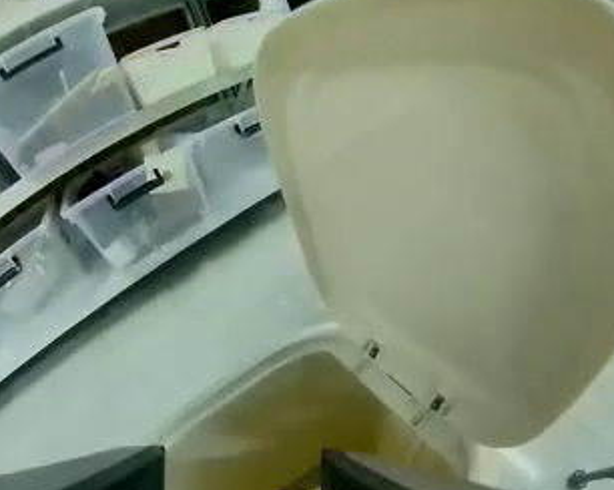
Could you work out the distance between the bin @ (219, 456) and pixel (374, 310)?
~205 mm

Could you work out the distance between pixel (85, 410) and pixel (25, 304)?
~409 mm

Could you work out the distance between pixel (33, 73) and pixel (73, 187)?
~568 mm

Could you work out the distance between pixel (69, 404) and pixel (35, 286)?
~405 mm

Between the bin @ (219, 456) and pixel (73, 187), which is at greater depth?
pixel (73, 187)

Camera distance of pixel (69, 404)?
~673 mm

